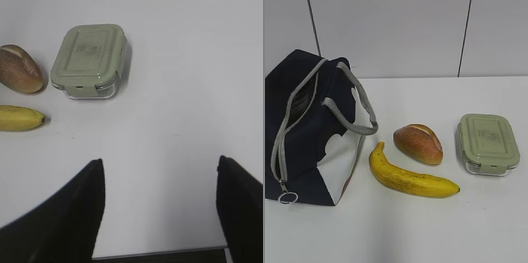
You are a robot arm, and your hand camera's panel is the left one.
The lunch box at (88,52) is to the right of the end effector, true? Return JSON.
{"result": false}
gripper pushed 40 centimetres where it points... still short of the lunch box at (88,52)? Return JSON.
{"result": false}
